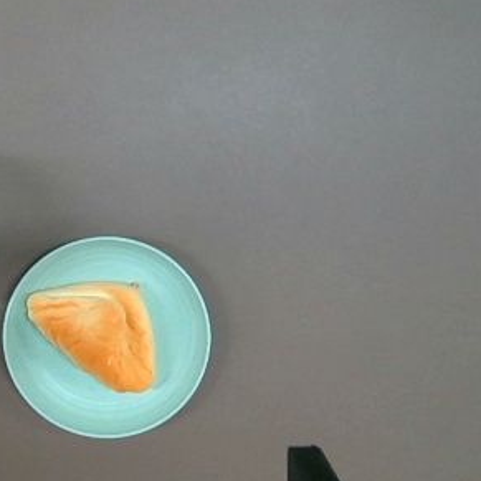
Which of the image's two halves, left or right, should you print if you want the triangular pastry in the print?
left

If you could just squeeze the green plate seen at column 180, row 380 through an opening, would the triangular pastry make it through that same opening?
yes

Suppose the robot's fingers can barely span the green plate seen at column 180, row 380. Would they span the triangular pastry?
yes

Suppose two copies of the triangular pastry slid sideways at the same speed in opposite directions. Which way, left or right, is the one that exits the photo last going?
right

